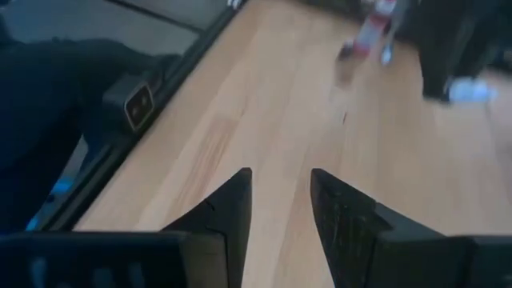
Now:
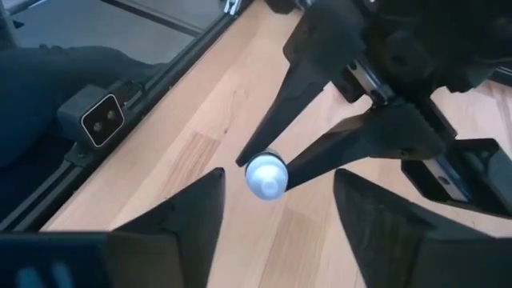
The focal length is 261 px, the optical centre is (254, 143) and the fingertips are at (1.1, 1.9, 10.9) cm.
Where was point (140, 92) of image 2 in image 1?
[161, 82]
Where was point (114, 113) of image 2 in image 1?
[146, 99]
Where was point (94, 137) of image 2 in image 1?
[132, 120]
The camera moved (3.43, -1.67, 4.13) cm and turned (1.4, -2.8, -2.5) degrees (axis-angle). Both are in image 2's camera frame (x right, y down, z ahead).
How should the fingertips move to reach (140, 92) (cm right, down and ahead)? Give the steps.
Same point in image 1: (161, 82)
Lens distortion: small
Corrected for the turn = (161, 82) rotated by (-1.4, 2.8, 2.5) degrees = (178, 86)
Parallax in x = 178 - 140 = 38 px
Pixels from centre = 178 - 254 = -76 px
Depth = (focal length * move right - pixels from centre * move ahead) / parallax = (261 * 3.43 - (-76) * 4.13) / 38 = (895.23 - (-313.88)) / 38 = 1209.11 / 38 = 31.8 cm
Right of the camera = (x - centre x) * depth / focal length = (140 - 254) * 31.8 / 261 = -13.9 cm
Down from the camera = (y - centre y) * depth / focal length = (92 - 143) * 31.8 / 261 = -6.2 cm
From the fingertips = (right, down, depth) - fingertips = (-13.9, -6.2, 31.8) - (1.1, 1.9, 10.9) = (-15.0, -8.1, 20.9) cm
Between the fingers? no
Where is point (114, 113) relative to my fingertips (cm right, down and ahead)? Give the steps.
Same point in image 1: (146, 99)
Lens distortion: small
Corrected for the turn = (146, 99) rotated by (-1.4, 2.8, 2.5) degrees = (163, 102)
Parallax in x = 163 - 114 = 49 px
Pixels from centre = 163 - 254 = -91 px
Depth = (focal length * move right - pixels from centre * move ahead) / parallax = (261 * 3.43 - (-91) * 4.13) / 49 = (895.23 - (-375.83)) / 49 = 1271.06 / 49 = 25.9 cm
Right of the camera = (x - centre x) * depth / focal length = (114 - 254) * 25.9 / 261 = -13.9 cm
Down from the camera = (y - centre y) * depth / focal length = (113 - 143) * 25.9 / 261 = -3.0 cm
From the fingertips = (right, down, depth) - fingertips = (-13.9, -3.0, 25.9) - (1.1, 1.9, 10.9) = (-15.0, -4.9, 15.0) cm
Between the fingers? no
